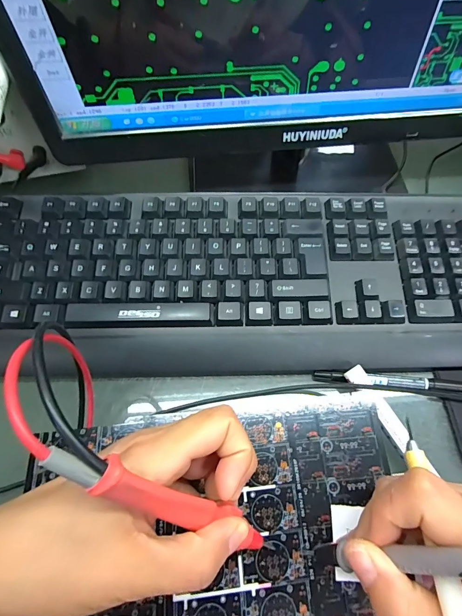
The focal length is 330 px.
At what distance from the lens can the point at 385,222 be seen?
0.945 feet

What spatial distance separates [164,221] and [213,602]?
26.6 centimetres

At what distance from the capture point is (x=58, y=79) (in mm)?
251

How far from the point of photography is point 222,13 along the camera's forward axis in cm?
22.3

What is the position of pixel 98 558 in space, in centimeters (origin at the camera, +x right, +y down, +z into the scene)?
(-5.2, 9.9, 13.5)

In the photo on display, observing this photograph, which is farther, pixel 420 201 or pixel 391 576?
pixel 420 201

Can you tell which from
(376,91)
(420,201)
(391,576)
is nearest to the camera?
(391,576)

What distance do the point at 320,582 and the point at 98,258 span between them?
0.273 metres

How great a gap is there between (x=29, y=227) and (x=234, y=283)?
18.4cm

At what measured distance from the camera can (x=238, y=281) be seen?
276 millimetres

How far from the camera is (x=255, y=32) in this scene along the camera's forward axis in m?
0.232

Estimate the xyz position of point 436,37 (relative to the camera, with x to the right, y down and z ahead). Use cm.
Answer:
(15.3, -20.0, 23.8)

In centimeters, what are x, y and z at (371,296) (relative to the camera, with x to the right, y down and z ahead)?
(11.6, -0.9, 26.7)

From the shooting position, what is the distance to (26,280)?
284 mm

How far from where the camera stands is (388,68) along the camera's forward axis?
252 millimetres

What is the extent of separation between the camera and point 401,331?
0.875 feet

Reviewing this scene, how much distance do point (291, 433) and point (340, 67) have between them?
27.2 centimetres

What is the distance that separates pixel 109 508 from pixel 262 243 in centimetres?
21.5

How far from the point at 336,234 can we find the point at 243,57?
0.150 m

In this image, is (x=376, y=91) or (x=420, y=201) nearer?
(x=376, y=91)

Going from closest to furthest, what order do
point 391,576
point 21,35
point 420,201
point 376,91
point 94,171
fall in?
point 391,576, point 21,35, point 376,91, point 420,201, point 94,171

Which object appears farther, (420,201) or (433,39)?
(420,201)

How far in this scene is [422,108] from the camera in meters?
0.282
